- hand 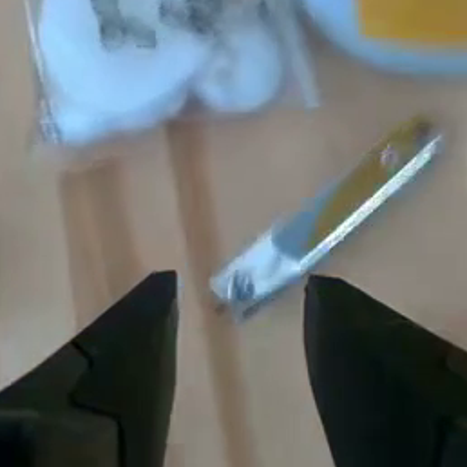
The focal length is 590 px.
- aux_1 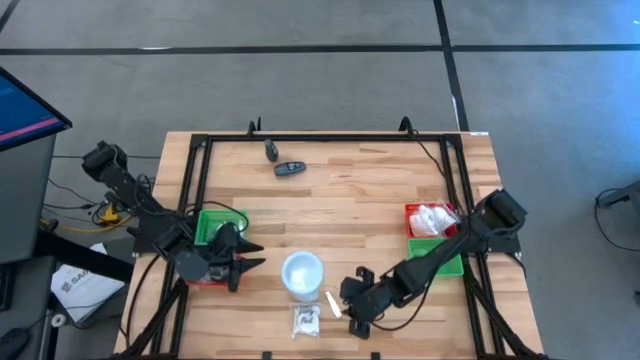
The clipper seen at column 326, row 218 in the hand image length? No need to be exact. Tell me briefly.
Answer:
around 8 cm
